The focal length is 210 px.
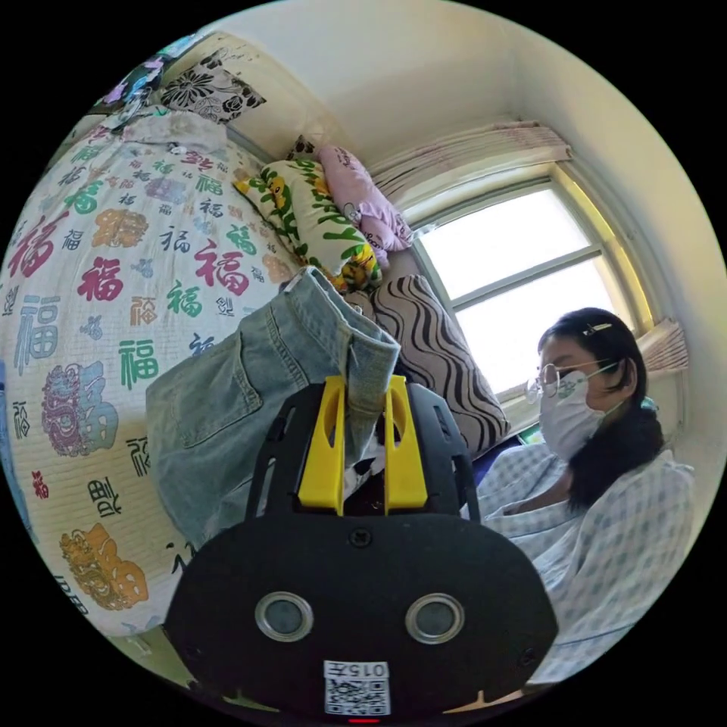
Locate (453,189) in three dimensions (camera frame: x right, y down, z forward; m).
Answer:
(0.665, -1.382, 1.191)

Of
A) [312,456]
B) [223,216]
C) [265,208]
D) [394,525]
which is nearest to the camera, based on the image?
[394,525]

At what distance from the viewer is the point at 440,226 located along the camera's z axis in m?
1.449

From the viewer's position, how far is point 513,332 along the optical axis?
4.147ft

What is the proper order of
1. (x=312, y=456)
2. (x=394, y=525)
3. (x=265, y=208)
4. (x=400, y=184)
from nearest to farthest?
1. (x=394, y=525)
2. (x=312, y=456)
3. (x=265, y=208)
4. (x=400, y=184)

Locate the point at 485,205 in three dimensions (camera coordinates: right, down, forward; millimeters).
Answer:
(992, -1375, 1285)

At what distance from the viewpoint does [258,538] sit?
0.043 metres

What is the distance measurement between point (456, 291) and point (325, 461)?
1.628 meters

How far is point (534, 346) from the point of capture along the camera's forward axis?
47.18 inches

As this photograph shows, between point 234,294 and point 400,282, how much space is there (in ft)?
2.811

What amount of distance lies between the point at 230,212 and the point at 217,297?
18.95 inches

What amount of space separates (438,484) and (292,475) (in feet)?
0.165

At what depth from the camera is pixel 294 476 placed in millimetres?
66

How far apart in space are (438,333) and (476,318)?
1.982 ft

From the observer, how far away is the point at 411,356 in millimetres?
1009

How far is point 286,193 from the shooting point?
815mm

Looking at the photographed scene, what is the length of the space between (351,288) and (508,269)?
1177 millimetres

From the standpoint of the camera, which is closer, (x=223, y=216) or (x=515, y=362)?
(x=223, y=216)

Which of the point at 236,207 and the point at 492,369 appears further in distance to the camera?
the point at 492,369

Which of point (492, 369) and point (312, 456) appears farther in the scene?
point (492, 369)

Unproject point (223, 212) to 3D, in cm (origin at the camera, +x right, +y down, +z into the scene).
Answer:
(-57.1, -62.8, 58.5)

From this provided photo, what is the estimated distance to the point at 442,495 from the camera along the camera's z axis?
60mm

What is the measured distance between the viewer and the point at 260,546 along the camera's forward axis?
0.041 meters
